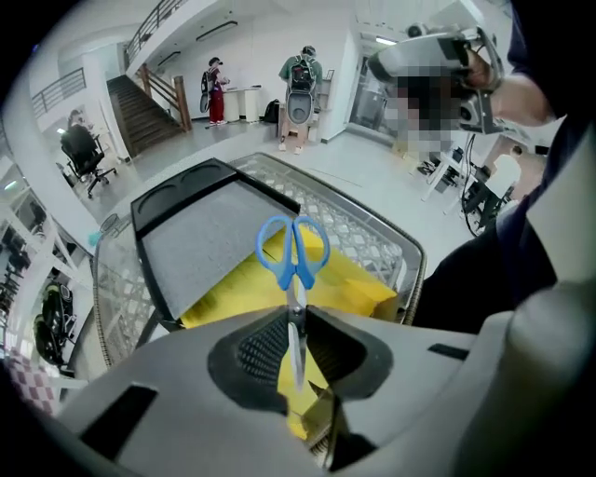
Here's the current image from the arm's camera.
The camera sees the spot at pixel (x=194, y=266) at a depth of 134 millimetres.
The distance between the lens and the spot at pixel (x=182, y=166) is 1273 millimetres.
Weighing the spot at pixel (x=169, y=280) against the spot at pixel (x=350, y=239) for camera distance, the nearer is the spot at pixel (x=169, y=280).
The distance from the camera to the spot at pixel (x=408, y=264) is 247 millimetres.
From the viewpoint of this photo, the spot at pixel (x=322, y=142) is 2591 millimetres away.
